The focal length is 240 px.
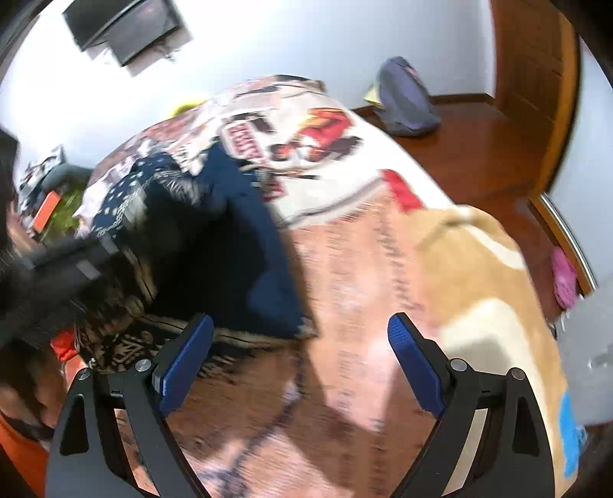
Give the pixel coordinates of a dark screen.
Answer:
[122, 27]

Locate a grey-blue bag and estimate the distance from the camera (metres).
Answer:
(405, 100), 0.949 metres

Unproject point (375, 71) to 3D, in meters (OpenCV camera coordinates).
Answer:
(0.448, -1.075, 1.031)

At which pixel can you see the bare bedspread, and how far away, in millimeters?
(353, 268), 196 millimeters

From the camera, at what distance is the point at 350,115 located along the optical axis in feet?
1.342

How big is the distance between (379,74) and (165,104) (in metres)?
1.256

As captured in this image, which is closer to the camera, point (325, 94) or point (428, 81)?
point (325, 94)

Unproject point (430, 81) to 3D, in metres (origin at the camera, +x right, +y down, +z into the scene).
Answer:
(0.859, -1.128, 1.064)

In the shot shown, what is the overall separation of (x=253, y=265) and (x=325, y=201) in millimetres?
125

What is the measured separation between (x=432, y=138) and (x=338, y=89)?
2.001 feet

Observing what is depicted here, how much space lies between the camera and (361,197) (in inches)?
9.89

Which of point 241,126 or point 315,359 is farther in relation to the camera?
point 241,126

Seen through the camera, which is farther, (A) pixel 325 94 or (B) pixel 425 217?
(A) pixel 325 94

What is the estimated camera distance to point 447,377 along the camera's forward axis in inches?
2.41

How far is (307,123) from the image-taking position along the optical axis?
389mm

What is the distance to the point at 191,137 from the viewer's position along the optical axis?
500 millimetres

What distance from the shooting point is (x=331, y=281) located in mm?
197

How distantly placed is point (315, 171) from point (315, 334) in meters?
0.232

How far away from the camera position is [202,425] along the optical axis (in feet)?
0.475

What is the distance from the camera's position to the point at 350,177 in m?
0.284
